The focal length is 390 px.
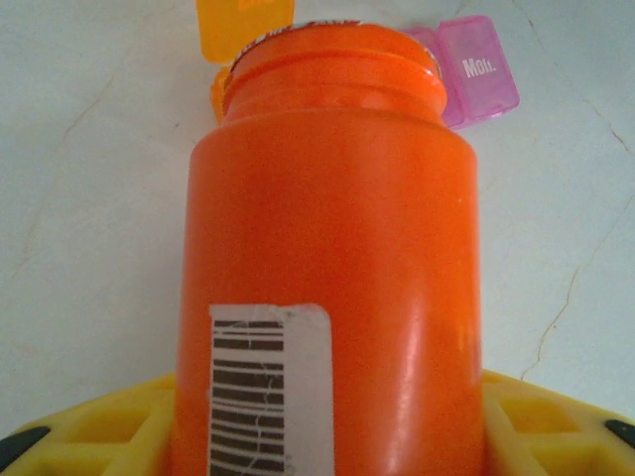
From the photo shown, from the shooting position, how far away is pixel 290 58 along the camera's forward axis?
0.210 feet

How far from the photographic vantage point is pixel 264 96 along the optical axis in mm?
66

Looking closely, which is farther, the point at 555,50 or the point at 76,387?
the point at 555,50

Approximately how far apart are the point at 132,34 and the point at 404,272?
5.12 inches

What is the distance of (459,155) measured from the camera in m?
0.07

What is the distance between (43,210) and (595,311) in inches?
9.02

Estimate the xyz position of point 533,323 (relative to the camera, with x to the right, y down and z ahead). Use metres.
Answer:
(0.095, 0.038, 0.171)

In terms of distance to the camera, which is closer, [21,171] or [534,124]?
[21,171]

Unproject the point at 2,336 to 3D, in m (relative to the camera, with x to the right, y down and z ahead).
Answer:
(-0.091, 0.029, 0.112)

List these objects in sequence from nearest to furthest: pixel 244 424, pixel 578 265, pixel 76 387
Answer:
1. pixel 244 424
2. pixel 76 387
3. pixel 578 265

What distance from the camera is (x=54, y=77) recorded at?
0.403 feet

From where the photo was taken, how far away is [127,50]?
0.13 meters

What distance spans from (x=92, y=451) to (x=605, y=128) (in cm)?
24.5

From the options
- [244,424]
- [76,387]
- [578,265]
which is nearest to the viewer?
[244,424]

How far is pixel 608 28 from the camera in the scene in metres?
0.21

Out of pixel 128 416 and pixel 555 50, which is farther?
pixel 555 50

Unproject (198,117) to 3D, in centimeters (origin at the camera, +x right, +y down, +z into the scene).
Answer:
(-4.2, -4.2, 13.6)

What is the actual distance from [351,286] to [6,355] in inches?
4.47

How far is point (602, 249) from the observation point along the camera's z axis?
0.19 m

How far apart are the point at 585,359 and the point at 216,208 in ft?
0.63

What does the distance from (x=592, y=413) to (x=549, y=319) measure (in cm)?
12.6

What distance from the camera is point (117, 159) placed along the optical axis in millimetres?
126

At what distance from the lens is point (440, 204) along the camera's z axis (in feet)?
0.20
